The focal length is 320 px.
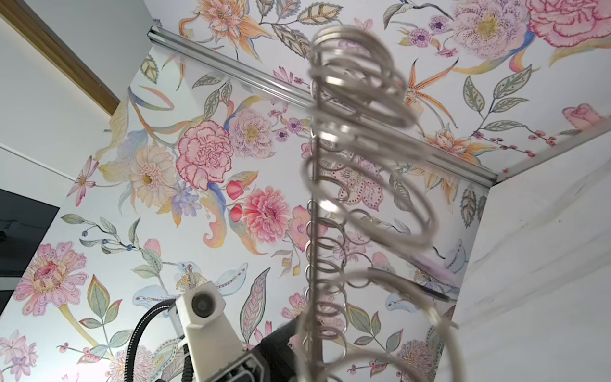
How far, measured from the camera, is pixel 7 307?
727 millimetres

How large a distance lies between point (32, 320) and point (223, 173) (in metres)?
0.532

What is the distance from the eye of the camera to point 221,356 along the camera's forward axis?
0.263 meters

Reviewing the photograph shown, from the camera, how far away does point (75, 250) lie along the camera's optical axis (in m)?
0.762

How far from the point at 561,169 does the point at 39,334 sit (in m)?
1.107

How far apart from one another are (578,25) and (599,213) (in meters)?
0.237

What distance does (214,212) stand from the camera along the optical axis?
2.612 ft

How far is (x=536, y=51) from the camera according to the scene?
497mm

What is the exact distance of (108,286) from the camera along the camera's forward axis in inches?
29.36

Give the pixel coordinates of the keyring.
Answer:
(314, 236)

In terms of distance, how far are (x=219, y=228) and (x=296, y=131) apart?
304 mm

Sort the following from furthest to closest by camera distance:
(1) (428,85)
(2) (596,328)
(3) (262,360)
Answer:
1. (1) (428,85)
2. (2) (596,328)
3. (3) (262,360)

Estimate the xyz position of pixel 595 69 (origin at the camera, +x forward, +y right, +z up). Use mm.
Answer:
(478, 420, 164)

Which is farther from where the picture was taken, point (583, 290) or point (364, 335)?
point (364, 335)

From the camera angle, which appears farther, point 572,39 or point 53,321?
point 53,321

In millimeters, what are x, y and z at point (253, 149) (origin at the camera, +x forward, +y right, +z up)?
(838, -134, 99)

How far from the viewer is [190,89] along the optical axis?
2.867 feet

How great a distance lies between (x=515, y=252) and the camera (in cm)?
58.3
